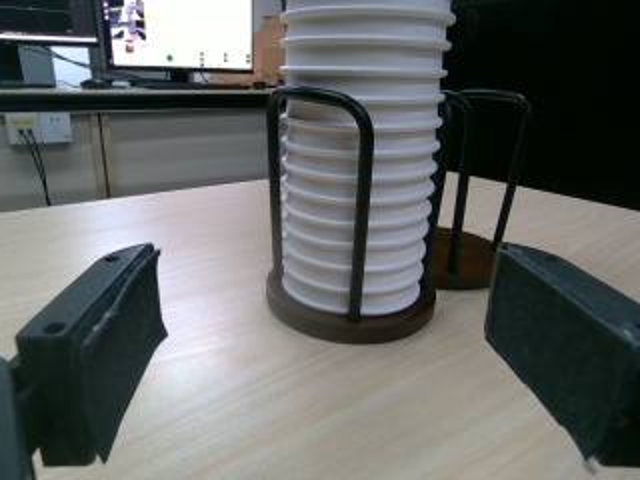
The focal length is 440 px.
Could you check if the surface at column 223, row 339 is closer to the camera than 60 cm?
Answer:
Yes
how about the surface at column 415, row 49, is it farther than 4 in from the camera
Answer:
Yes
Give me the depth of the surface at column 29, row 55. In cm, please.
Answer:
232.1
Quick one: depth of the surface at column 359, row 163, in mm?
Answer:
204
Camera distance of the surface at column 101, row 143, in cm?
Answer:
131.5
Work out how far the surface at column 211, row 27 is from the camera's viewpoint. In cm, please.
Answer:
170.0
